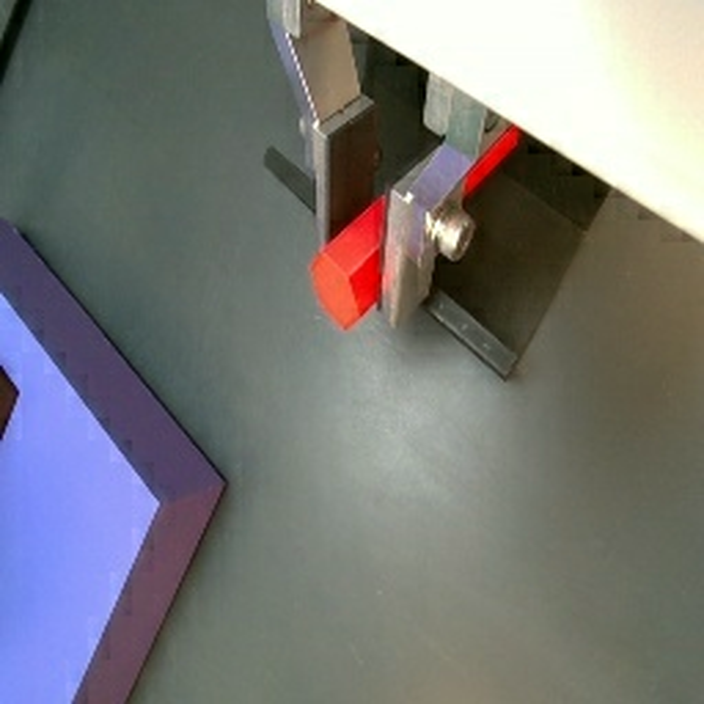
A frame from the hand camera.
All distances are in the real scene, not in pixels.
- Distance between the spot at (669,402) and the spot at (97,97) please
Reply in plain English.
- ~353mm
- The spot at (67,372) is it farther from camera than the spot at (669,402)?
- Yep.
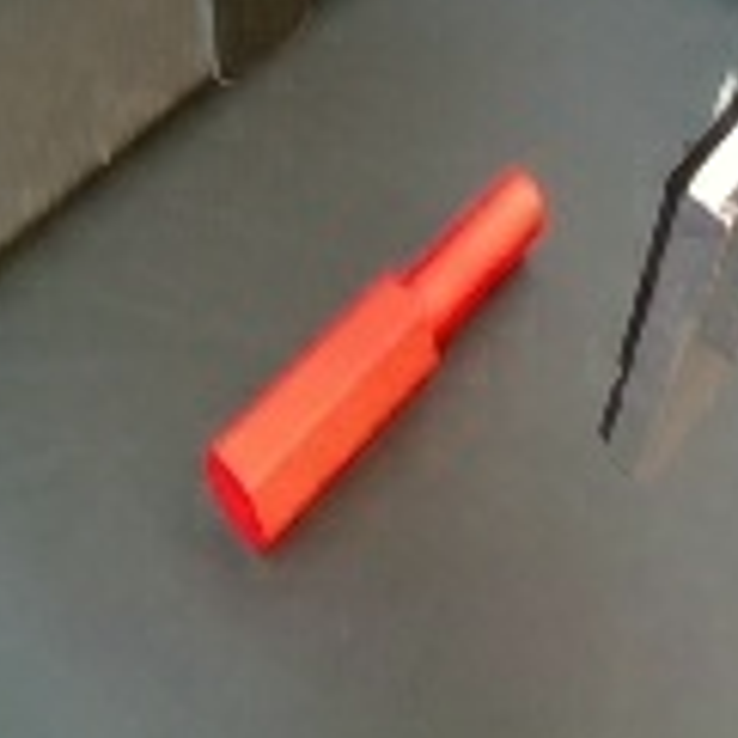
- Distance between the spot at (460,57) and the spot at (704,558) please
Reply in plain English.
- ~143mm
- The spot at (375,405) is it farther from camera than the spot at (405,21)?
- Nope.
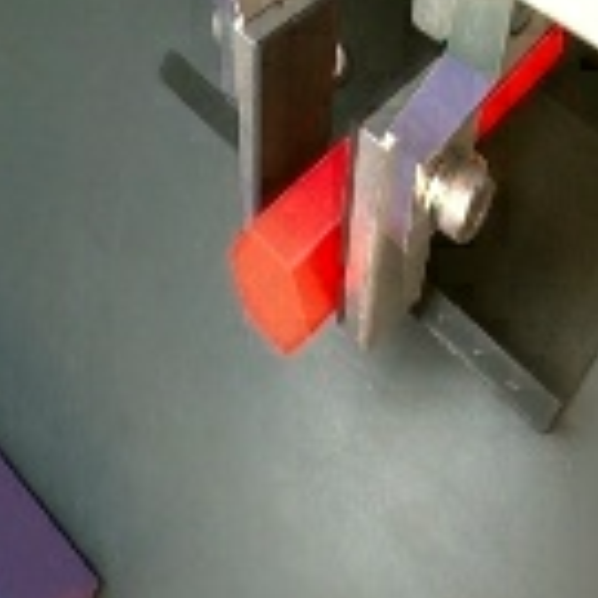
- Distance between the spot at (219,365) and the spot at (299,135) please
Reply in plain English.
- ~93mm
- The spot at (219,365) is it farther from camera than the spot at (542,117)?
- Yep.
